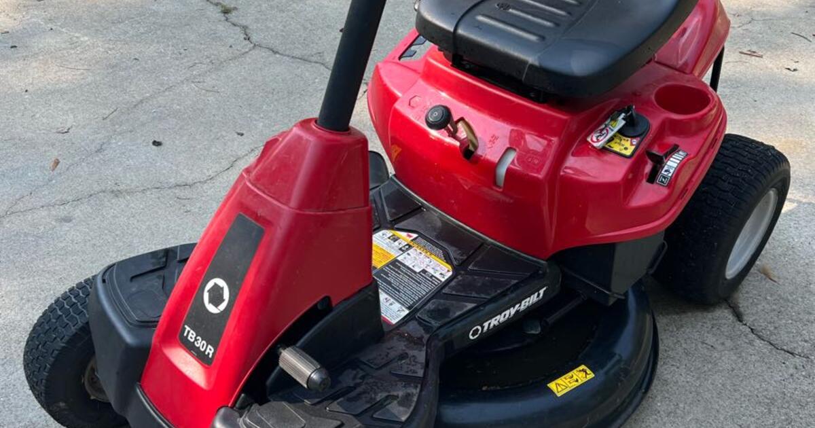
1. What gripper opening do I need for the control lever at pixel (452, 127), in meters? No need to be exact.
0.04 m.
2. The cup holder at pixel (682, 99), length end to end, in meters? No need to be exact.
0.12 m.
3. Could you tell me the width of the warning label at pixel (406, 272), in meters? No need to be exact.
0.15 m.
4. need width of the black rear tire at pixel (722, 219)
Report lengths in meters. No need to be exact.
0.18 m.
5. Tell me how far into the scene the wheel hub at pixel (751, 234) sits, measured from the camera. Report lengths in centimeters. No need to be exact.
284 cm.
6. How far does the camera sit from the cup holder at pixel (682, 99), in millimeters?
2479 mm.
